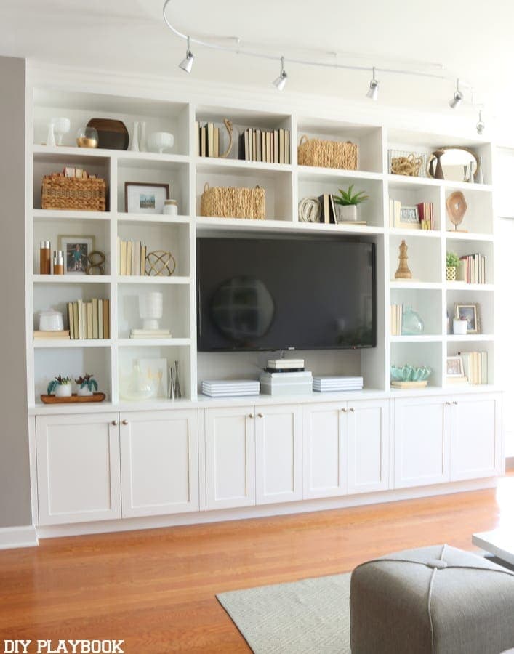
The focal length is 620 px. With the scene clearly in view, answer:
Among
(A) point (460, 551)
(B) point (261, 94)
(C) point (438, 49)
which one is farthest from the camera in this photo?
(B) point (261, 94)

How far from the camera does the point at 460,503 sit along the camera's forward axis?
441cm

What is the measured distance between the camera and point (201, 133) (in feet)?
13.5

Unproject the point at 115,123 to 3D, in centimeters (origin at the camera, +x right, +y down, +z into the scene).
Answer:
(-90, -129, 394)

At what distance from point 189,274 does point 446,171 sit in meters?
2.36

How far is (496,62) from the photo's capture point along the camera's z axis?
3730mm

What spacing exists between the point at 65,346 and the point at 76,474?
77cm

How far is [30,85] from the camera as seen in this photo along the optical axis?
370 centimetres

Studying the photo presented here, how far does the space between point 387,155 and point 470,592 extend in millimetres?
3358

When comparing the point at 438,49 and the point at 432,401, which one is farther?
the point at 432,401

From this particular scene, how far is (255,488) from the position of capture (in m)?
4.04

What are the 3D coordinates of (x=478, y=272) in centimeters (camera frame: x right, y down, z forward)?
(175, -43, 493)

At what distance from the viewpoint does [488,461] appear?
15.6ft

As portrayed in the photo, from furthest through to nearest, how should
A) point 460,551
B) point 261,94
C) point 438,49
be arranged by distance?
point 261,94 → point 438,49 → point 460,551

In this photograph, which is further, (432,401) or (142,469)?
(432,401)

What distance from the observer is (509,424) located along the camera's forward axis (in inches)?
213

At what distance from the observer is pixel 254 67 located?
3.74 m

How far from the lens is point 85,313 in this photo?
389 cm

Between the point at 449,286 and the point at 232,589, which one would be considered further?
the point at 449,286

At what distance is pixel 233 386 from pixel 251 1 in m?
2.26

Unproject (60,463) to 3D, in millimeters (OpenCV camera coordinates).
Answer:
(-1156, 807, 3668)

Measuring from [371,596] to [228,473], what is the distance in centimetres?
187

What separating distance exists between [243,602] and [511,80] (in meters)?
3.51
